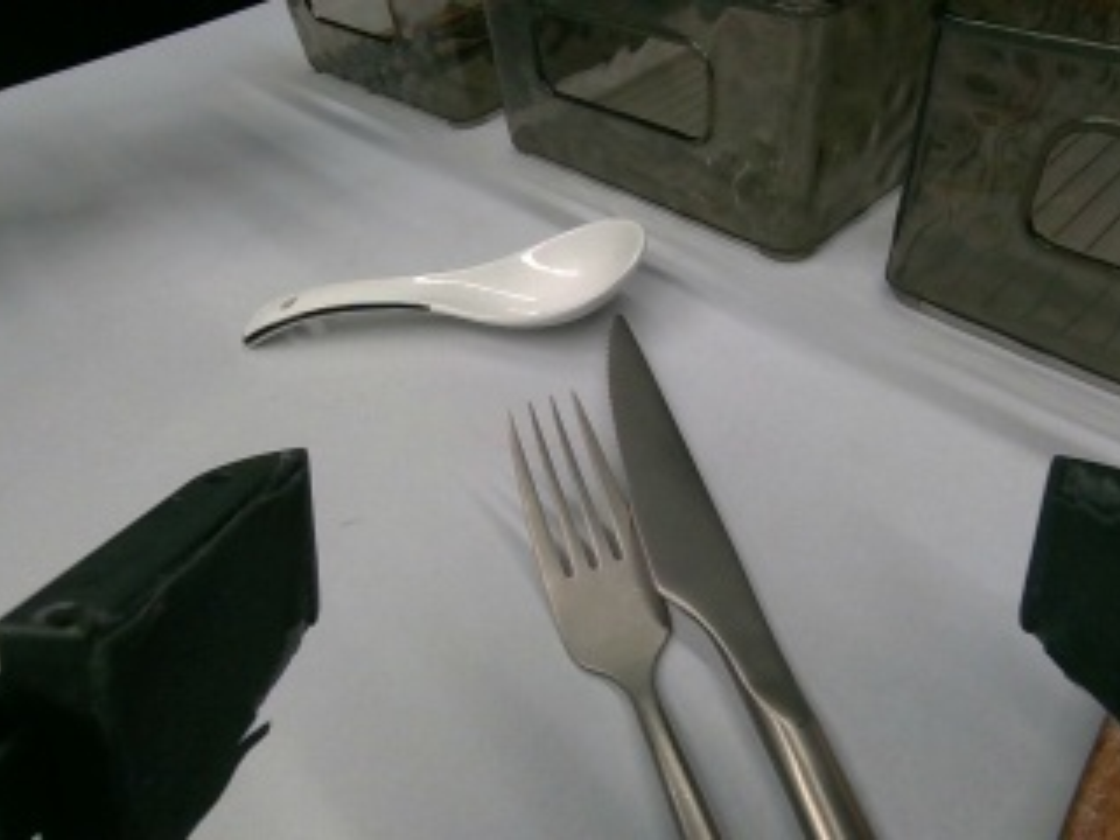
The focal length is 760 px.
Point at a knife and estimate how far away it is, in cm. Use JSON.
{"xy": [701, 582], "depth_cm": 16.2}
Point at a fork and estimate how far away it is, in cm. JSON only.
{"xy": [610, 607], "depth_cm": 16.2}
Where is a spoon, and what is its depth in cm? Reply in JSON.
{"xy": [533, 288], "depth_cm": 23.0}
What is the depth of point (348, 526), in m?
0.190
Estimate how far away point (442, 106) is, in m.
0.342
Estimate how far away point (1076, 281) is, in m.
0.182
